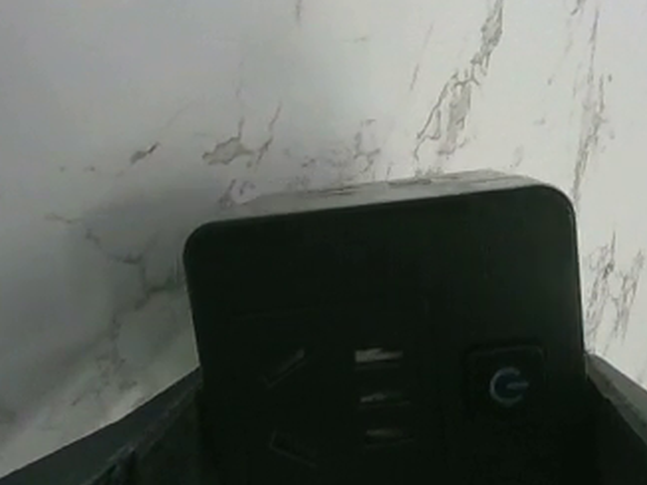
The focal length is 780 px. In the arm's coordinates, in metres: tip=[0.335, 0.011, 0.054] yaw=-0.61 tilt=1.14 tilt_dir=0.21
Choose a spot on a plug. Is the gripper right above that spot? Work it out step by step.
Plug: pixel (384, 378)
Where the gripper would land: (401, 378)
Gap right in the image: about -0.020 m
Gap up in the image: about 0.006 m
Image right, in the arm's axes = (cos(yaw), sin(yaw)) = (cos(-0.61), sin(-0.61)) = (0.820, -0.573)
Image up, in the arm's axes = (-sin(yaw), cos(yaw)) = (0.573, 0.820)
Move = gap right * image right + gap up * image up = -0.020 * (0.820, -0.573) + 0.006 * (0.573, 0.820) = (-0.013, 0.016) m
Target = tip + move = (0.335, 0.011) + (-0.013, 0.016) = (0.322, 0.027) m
Distance to move = sqrt((-0.013)^2 + 0.016^2) = 0.021 m
Lined up (within 0.02 m)? 0.021 >= 0.02, so no
